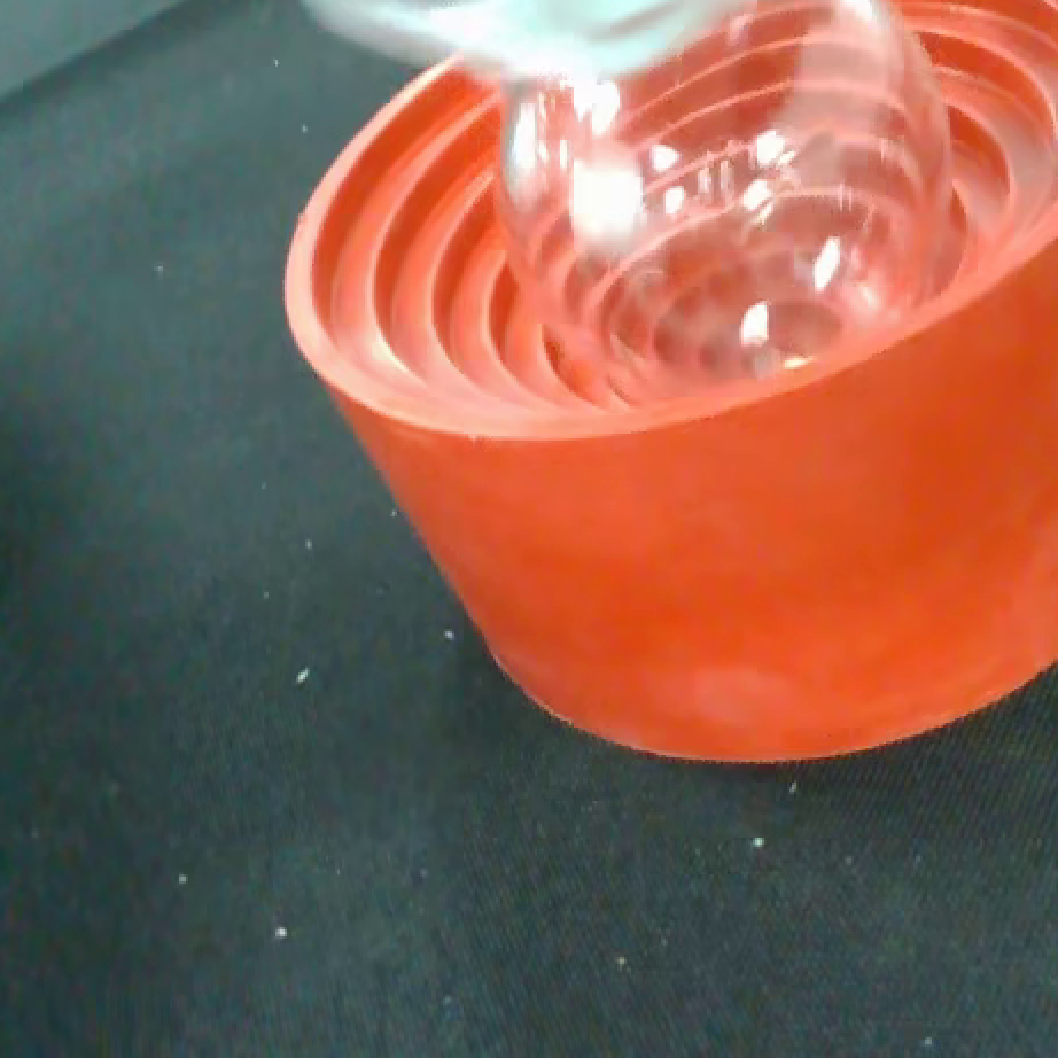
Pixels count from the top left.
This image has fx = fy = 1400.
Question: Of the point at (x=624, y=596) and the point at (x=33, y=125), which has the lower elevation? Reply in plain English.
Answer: The point at (x=33, y=125) is lower.

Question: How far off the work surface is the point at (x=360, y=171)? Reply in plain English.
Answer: Its height is 4.7 centimetres.

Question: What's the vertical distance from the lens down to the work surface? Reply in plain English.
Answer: The camera is at 12.2 centimetres.

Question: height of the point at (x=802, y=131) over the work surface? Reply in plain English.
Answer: Its height is 4.9 centimetres.

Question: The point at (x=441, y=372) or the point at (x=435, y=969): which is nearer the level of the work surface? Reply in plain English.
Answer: It's the point at (x=435, y=969).

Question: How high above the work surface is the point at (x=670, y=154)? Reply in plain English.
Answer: Its height is 5.1 centimetres.

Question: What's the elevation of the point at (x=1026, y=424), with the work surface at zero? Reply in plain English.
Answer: Its height is 3.3 centimetres.

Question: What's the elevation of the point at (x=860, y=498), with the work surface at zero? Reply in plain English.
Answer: It's 3.5 centimetres up.

